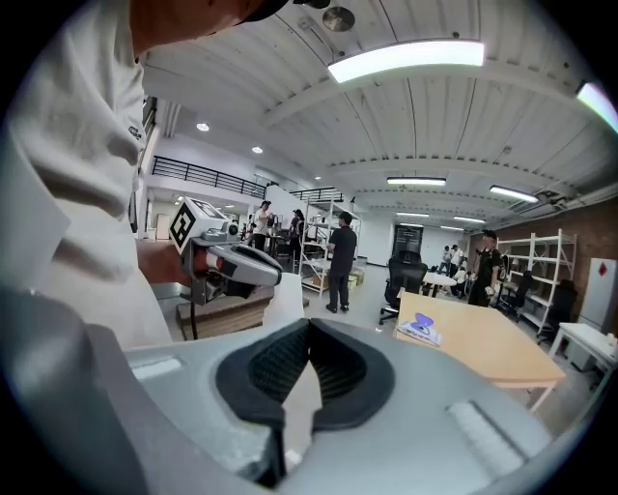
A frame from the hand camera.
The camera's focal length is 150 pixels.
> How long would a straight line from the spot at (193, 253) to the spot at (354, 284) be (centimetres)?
about 397.4 cm
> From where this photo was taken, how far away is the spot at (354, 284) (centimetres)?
about 375.9 cm
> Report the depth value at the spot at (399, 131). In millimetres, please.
about 1691 mm
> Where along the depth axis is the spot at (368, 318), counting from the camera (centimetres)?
about 216.6 cm
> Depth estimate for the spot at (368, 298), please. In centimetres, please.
about 303.3 cm
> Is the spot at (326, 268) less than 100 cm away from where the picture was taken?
no
